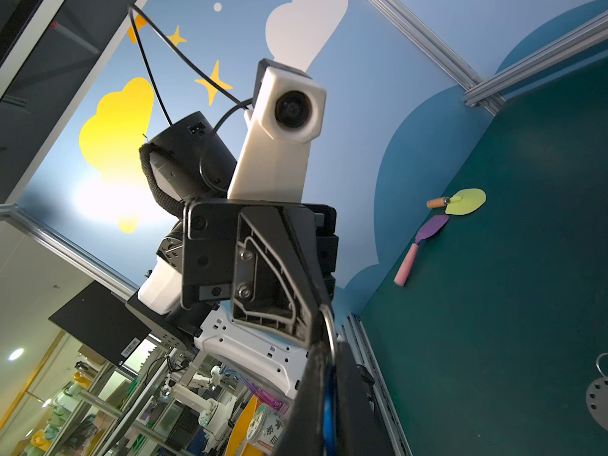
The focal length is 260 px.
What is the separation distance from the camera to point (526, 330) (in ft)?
1.011

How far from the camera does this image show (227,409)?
127.1cm

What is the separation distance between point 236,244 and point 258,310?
4.0 cm

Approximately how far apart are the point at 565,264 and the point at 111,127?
99.4cm

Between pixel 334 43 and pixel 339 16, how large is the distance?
6.8 centimetres

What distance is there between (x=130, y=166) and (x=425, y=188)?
836 mm

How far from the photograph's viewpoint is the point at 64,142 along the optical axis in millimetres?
731

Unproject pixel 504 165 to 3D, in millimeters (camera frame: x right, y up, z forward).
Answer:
(438, 128, 511)

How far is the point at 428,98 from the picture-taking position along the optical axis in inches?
27.29

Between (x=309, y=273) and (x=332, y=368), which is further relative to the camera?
(x=309, y=273)

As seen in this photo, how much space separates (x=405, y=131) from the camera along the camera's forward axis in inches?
27.88

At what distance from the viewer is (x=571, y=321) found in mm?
269

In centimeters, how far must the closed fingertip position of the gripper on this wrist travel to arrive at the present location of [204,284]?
10.1

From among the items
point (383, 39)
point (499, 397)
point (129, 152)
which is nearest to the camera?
point (499, 397)

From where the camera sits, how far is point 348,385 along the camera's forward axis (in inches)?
2.90

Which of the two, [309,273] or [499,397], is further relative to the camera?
[499,397]

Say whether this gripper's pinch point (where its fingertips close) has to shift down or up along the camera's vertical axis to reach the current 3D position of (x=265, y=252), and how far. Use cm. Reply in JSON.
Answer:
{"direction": "up", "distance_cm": 3.2}

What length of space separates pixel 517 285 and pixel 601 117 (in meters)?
0.295

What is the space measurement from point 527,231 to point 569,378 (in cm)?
20.8

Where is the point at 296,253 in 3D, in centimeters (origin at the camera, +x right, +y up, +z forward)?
(-0.3, -1.1, 13.2)

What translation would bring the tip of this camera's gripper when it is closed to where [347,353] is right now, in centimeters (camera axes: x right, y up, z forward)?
(0.7, 0.5, -1.1)

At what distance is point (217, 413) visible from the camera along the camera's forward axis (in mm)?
1255

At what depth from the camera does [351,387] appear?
2.87 inches

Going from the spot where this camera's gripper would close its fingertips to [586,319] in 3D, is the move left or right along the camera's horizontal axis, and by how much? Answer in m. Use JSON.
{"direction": "right", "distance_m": 0.298}

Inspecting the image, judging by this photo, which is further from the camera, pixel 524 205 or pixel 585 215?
pixel 524 205

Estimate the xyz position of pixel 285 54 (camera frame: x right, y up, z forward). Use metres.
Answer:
(-0.050, 0.451, 0.685)

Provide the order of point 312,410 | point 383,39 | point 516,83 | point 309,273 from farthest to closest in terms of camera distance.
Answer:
point 383,39, point 516,83, point 309,273, point 312,410
